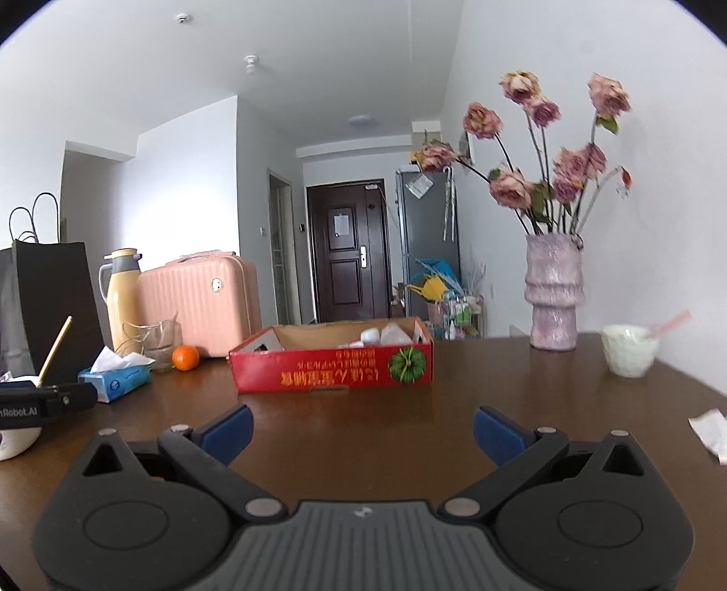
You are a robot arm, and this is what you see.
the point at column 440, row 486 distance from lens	276mm
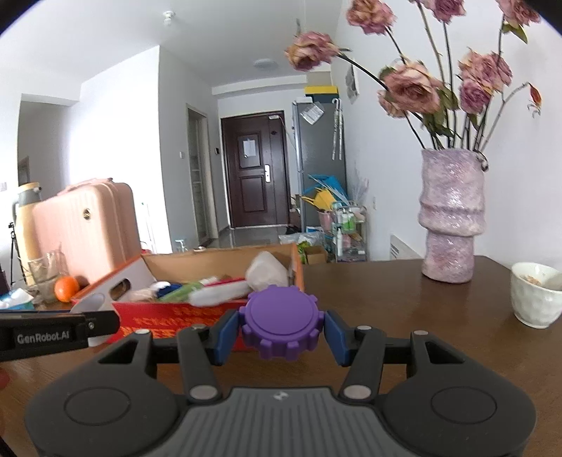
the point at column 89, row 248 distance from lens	467mm
